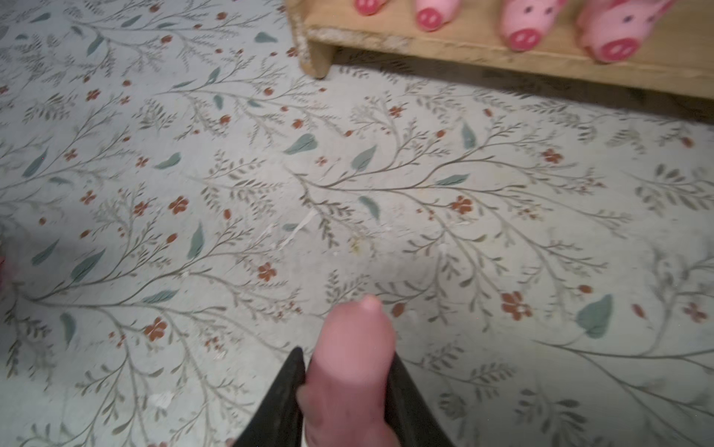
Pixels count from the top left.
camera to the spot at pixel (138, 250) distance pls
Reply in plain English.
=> The range from the camera to the spot at pixel (138, 250) is 21.1 cm.
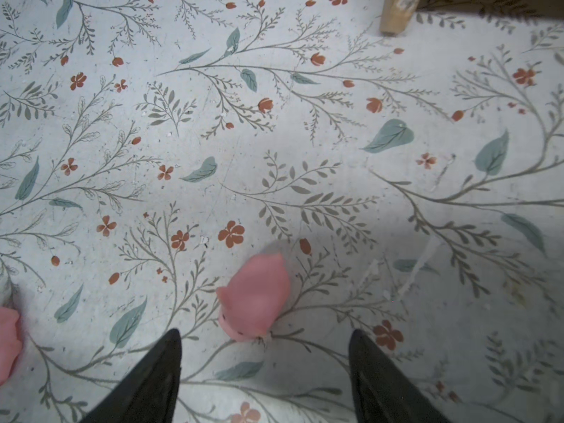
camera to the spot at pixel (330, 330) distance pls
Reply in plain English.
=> The range from the camera to the spot at pixel (330, 330) is 13.9 cm.
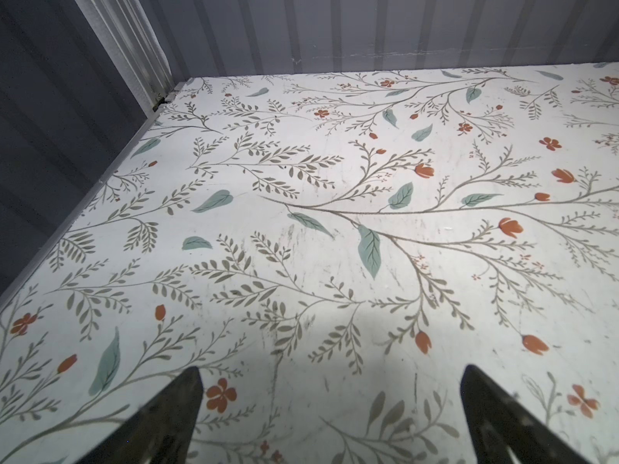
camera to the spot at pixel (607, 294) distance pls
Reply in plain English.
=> The range from the camera to the spot at pixel (607, 294) is 13.6 cm.
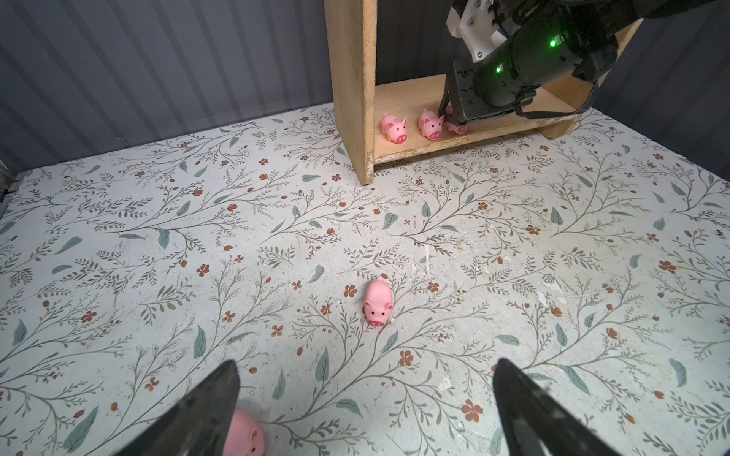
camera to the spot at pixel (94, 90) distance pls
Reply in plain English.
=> The range from the camera to the spot at pixel (94, 90) is 45.6 cm.
